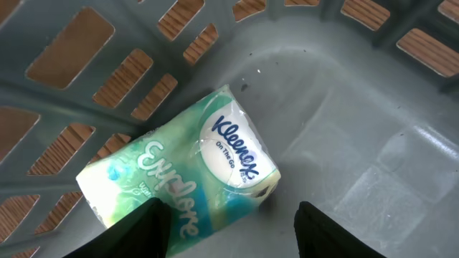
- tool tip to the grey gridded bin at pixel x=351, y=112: 8.1 centimetres.
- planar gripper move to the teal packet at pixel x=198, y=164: 1.3 centimetres to the left, 1.4 centimetres up.
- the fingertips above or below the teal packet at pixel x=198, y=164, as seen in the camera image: Below.
